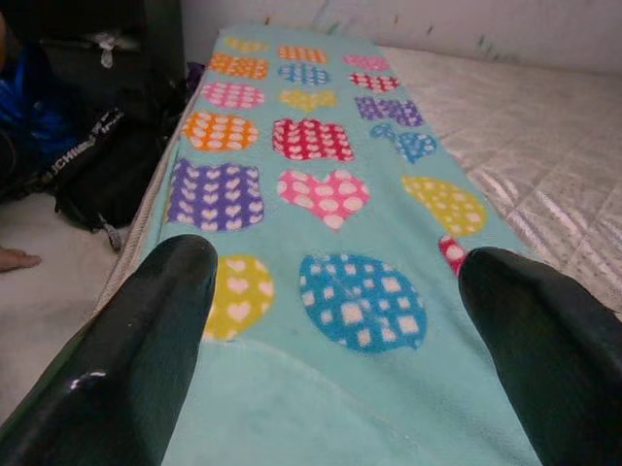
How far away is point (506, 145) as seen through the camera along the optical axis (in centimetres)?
78.6

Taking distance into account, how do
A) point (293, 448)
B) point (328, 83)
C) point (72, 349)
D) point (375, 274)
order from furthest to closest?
1. point (328, 83)
2. point (375, 274)
3. point (293, 448)
4. point (72, 349)

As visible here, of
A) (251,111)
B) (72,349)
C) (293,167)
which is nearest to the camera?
(72,349)

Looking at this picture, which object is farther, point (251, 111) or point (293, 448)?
point (251, 111)

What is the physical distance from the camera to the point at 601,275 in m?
0.493

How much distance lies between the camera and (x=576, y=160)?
775 mm

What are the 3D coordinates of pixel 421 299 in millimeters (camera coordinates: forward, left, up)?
(404, -110, -69)

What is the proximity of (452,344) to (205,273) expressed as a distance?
0.327 meters

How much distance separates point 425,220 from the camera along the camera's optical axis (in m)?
0.513

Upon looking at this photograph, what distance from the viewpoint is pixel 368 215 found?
50.9 cm

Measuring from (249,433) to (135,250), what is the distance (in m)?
0.229

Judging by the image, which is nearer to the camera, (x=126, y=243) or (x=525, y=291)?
(x=525, y=291)

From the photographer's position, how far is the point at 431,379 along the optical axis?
33.1 centimetres

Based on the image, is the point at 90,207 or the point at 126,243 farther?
the point at 90,207

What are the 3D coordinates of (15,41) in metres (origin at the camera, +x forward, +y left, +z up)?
(0.951, 0.724, 0.465)

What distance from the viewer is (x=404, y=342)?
0.359 meters

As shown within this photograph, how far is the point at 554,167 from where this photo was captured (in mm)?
732

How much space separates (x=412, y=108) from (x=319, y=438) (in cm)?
75.4

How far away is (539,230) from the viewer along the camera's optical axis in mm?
558

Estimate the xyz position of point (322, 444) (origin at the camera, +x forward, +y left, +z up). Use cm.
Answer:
(27.6, -0.6, -14.9)

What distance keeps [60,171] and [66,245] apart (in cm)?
20.5

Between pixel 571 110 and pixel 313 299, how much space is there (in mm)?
1023

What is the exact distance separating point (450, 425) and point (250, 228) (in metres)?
0.282
